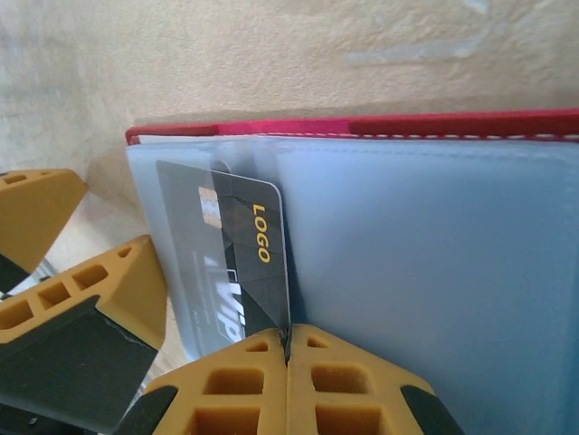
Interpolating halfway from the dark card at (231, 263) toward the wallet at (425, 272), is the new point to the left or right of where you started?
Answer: right
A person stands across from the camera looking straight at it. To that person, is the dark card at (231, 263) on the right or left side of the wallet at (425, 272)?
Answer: right
